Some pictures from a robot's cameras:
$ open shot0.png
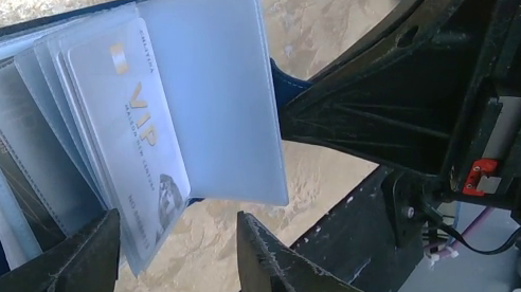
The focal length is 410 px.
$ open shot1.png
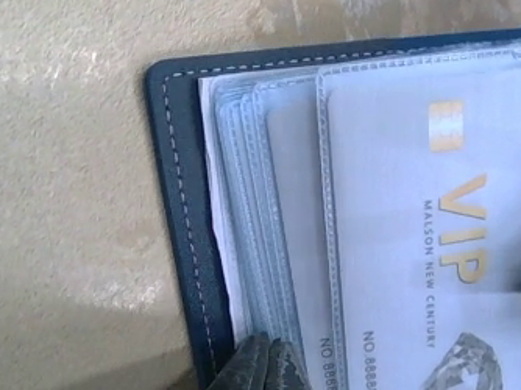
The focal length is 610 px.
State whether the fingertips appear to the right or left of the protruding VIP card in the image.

left

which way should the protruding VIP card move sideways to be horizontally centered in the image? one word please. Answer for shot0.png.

right

